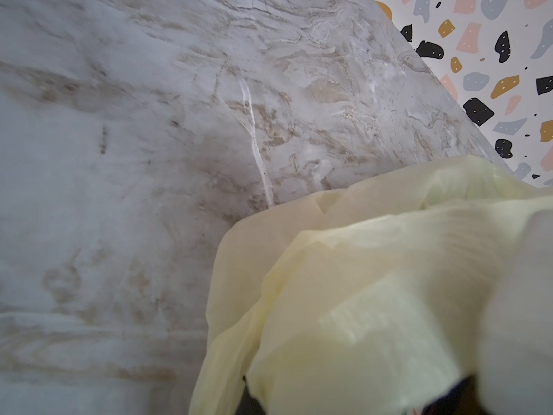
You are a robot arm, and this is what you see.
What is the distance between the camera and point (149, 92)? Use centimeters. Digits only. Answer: 15
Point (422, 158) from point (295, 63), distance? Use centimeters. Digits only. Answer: 19
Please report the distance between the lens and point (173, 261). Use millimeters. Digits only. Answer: 129
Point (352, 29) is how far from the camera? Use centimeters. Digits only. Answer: 31
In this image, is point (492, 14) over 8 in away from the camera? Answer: Yes.
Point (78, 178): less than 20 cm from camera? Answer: Yes.
